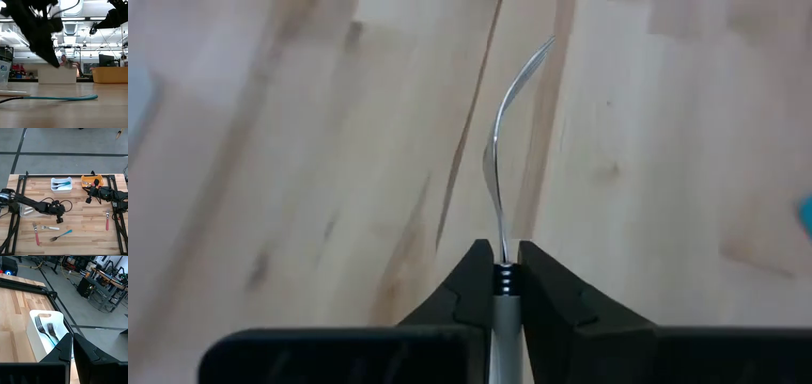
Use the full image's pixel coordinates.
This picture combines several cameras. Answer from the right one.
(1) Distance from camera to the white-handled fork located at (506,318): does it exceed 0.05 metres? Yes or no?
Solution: yes
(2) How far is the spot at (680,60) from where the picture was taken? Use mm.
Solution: 194 millimetres.
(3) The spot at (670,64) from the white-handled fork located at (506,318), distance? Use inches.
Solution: Roughly 7.2 inches.
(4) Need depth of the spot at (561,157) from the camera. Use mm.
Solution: Estimated at 180 millimetres.
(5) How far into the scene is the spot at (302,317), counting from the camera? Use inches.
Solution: About 6.4 inches.
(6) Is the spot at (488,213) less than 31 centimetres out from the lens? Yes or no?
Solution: yes
